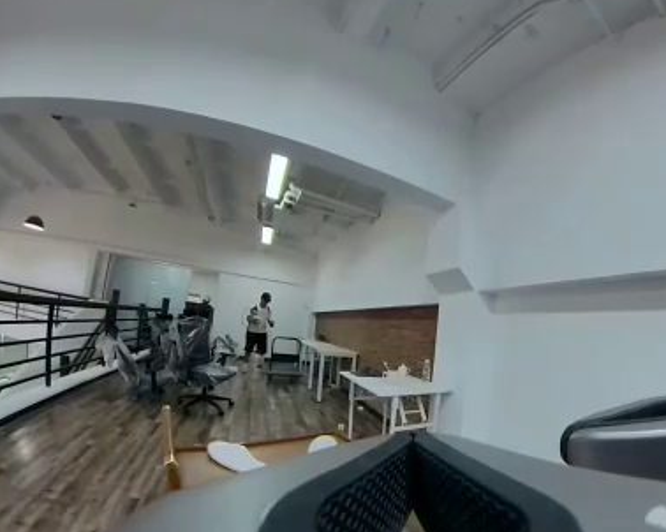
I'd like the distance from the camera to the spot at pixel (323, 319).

6.25 m.

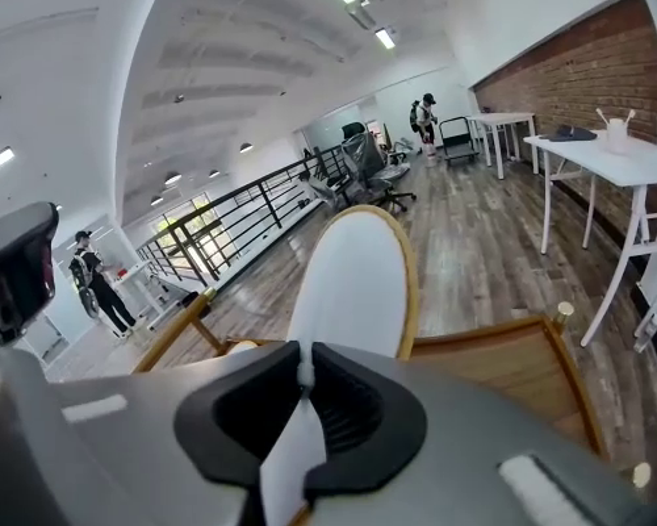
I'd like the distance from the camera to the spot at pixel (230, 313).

1.81 m.

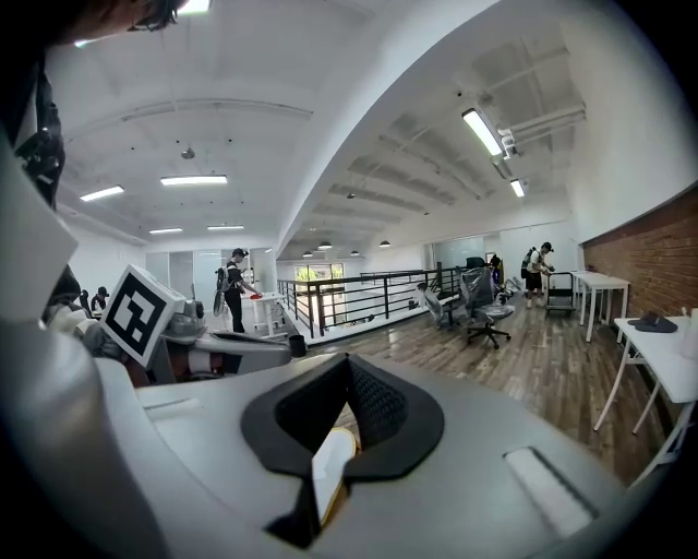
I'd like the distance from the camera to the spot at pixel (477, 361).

1.46 m.

